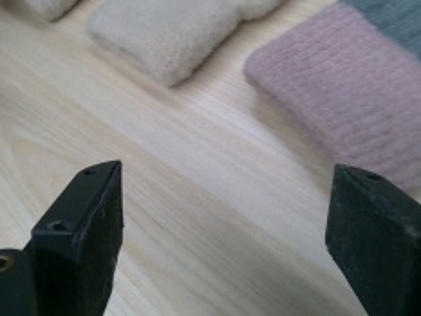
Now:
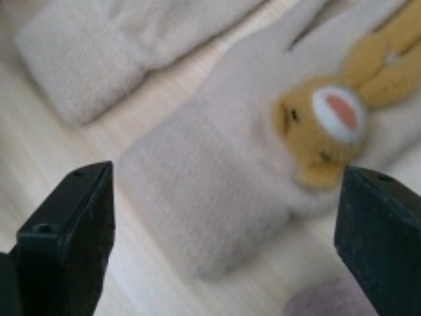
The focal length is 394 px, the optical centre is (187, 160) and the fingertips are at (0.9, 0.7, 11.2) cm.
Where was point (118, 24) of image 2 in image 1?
out of view
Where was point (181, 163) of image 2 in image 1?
[142, 3]
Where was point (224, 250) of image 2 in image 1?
[186, 44]
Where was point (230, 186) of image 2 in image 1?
[185, 4]
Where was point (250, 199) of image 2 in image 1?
[203, 7]
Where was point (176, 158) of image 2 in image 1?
[137, 1]
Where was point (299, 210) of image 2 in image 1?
[246, 12]
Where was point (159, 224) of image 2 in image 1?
[127, 42]
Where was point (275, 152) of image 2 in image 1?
out of view
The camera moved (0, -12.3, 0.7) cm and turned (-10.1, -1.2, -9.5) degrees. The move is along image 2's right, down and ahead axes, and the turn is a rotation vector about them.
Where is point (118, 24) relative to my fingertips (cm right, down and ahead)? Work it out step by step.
In image 1: out of view, so can't triangulate
Estimated depth ≈ 21.8 cm
Right of the camera = (x - centre x) × depth / focal length = (118 - 187) × 21.8 / 394 = -3.8 cm
Down from the camera = (y - centre y) × depth / focal length = (24 - 160) × 21.8 / 394 = -7.5 cm
Offset = (right, down, depth) - fingertips = (-3.8, -7.5, 21.8) - (0.9, 0.7, 11.2) = (-4.7, -8.2, 10.6) cm
If I closed now, would that point be between the fingertips? no
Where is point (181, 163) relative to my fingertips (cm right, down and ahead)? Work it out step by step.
In image 1: (142, 3)
Lens distortion: small
With the camera's turn undone = (142, 3) rotated by (10.1, 1.2, 9.5) degrees = (182, -89)
Shift in y = -89 - 163 = -252 px
Pixels from centre = -89 - 160 = -249 px
Depth = (focal length × move down - pixels from centre × move ahead) / shift = (394 × (-12.3) - (-249) × 0.7) / (-252) = (-4846.2 - (-174.3)) / (-252) = -4671.9 / (-252) = 18.5 cm
Right of the camera = (x - centre x) × depth / focal length = (181 - 187) × 18.5 / 394 = -0.3 cm
Down from the camera = (y - centre y) × depth / focal length = (163 - 160) × 18.5 / 394 = 0.1 cm
Offset = (right, down, depth) - fingertips = (-0.3, 0.1, 18.5) - (0.9, 0.7, 11.2) = (-1.2, -0.6, 7.3) cm
If I closed now, would that point be between the fingertips? no
